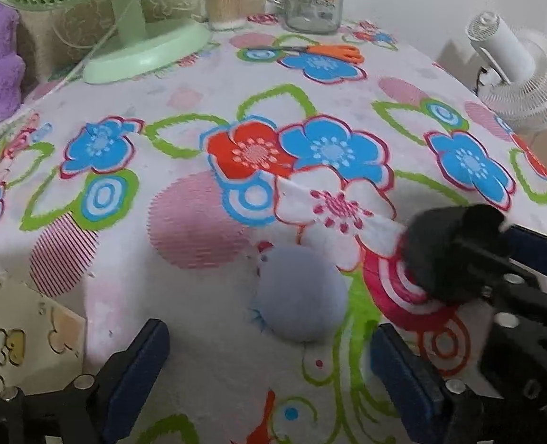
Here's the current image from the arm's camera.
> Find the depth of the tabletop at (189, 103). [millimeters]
218 millimeters
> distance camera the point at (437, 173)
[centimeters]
17.2 centimeters
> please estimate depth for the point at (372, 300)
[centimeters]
12.3 centimeters
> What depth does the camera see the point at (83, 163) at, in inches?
7.1 inches
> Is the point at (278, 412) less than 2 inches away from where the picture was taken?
nope
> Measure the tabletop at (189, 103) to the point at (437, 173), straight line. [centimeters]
19.4 centimeters
